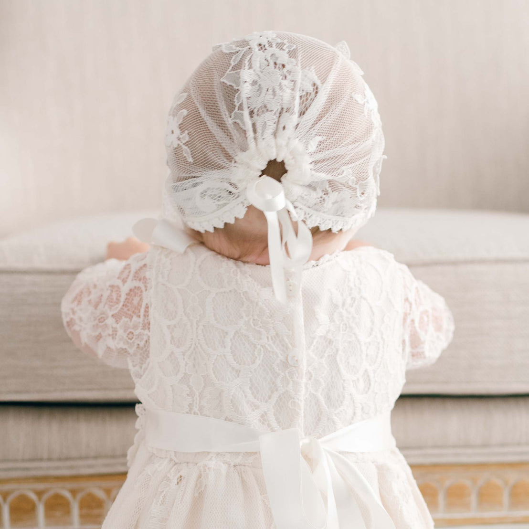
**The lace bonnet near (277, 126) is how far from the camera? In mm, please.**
619 mm

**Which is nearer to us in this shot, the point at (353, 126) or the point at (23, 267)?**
the point at (353, 126)

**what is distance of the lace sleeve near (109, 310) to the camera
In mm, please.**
705 mm

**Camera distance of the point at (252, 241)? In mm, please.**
665 mm

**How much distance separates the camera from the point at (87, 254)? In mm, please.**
810 mm

